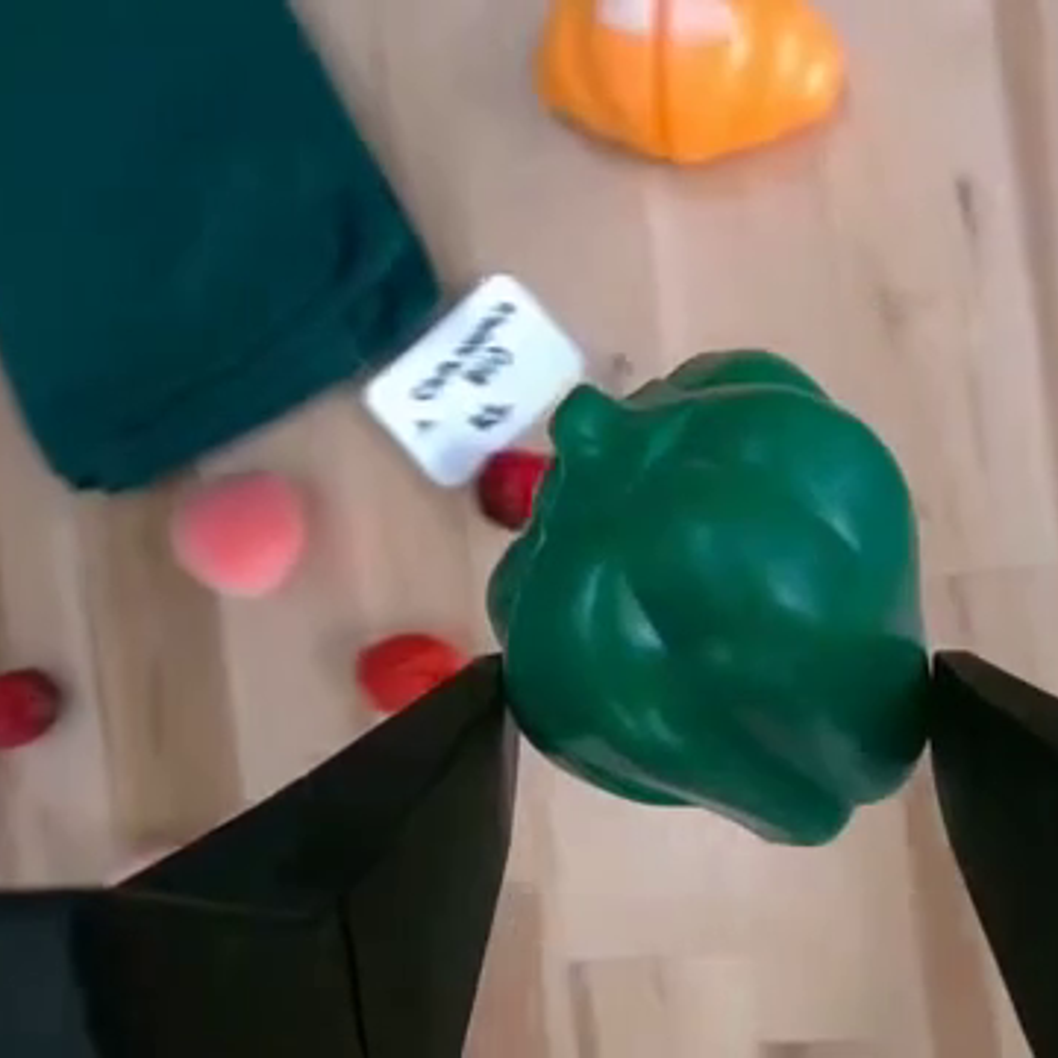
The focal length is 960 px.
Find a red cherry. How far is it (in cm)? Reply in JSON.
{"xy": [407, 662], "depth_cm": 23.6}
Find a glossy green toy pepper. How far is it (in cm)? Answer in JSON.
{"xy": [706, 574], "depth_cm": 8.8}
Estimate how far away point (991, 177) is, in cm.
22.6
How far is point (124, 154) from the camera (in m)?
0.259
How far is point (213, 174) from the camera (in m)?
0.253
